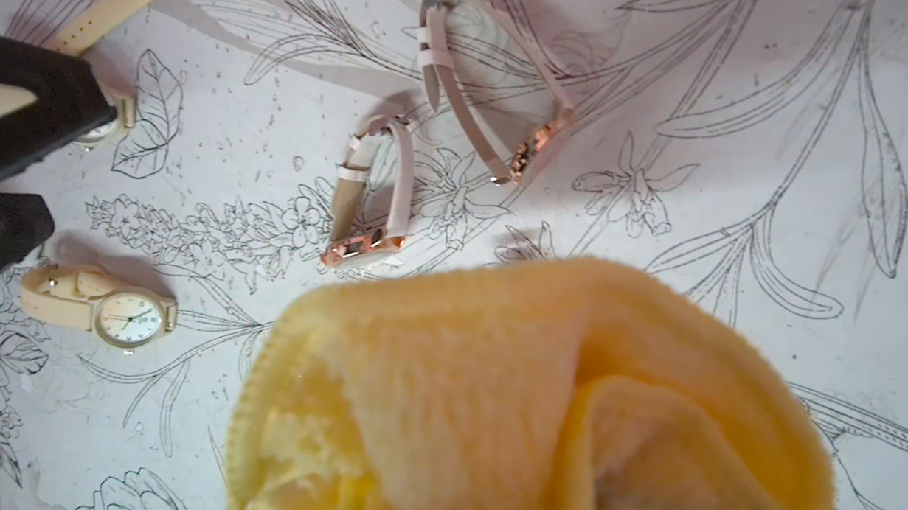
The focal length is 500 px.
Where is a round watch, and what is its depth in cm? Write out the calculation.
Position in the image: (82, 299)
Endpoints: (24, 276), (168, 332)
Size in pixels = √((168 − 24)² + (332 − 276)²) = 155 px
Physical size ≈ 8.1 cm
Distance = focal length × physical size / size in pixels = 500 × 8.1 / 155 = 26.1 cm
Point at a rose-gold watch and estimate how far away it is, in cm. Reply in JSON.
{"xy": [436, 57], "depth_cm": 19.3}
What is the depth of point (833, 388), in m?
0.19
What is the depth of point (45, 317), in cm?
25.2
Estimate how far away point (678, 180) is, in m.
0.19
